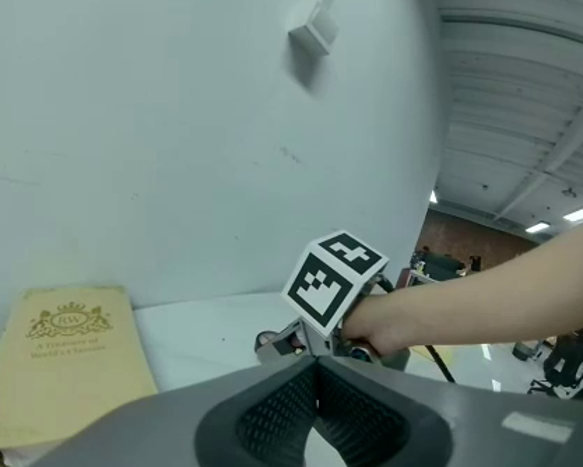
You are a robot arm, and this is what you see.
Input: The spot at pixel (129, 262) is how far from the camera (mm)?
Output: 279 mm
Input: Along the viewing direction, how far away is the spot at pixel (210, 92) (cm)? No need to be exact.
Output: 29 cm
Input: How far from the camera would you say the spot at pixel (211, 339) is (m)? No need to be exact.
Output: 0.29 m
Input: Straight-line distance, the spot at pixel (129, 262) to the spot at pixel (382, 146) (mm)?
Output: 831 mm
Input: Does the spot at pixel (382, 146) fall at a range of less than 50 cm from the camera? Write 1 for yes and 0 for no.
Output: 0
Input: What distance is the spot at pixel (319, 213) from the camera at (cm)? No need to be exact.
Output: 58 cm
